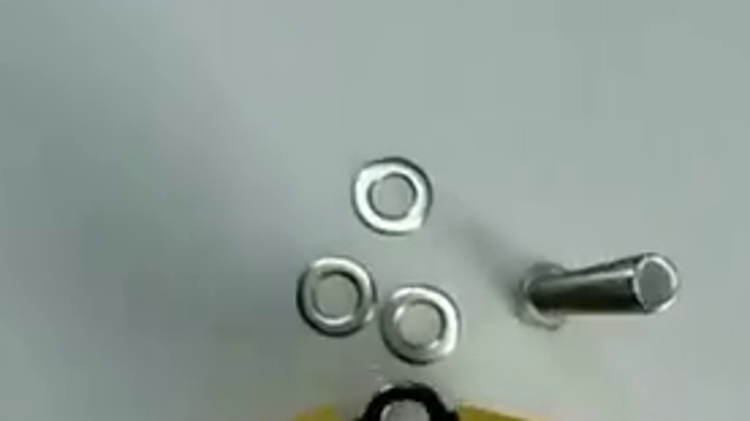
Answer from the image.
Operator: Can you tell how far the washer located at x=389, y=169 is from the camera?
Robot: About 14.5 centimeters.
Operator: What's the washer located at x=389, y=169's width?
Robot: About 1.9 centimeters.
